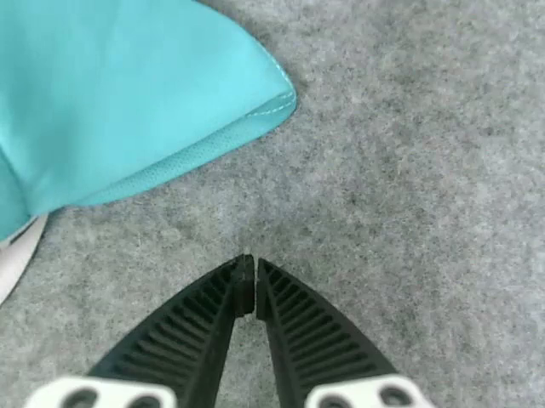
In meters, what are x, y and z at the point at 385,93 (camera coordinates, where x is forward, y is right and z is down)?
(0.143, 0.039, -0.042)

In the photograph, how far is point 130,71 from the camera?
0.452 feet

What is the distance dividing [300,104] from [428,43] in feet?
0.177

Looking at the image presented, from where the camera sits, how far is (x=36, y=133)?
13.5cm

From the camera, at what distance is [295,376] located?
0.079m

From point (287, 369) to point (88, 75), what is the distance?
121mm

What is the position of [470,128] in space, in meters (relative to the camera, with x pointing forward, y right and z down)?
(0.142, 0.070, -0.028)

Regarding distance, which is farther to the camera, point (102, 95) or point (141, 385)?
point (102, 95)

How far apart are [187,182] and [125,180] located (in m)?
0.021

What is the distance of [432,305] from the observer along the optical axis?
13.6 cm

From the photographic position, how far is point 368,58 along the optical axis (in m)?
0.144

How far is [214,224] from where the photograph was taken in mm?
138

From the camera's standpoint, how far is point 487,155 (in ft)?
0.465

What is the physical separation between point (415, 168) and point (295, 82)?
0.178 feet

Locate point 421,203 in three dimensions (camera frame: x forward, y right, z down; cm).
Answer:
(14.0, 5.1, 0.0)

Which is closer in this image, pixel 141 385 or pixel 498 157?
pixel 141 385

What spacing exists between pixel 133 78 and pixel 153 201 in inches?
1.74

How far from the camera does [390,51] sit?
0.145m

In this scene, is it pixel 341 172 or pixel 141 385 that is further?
pixel 341 172

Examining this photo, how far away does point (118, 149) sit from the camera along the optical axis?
0.441ft

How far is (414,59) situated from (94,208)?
0.425ft
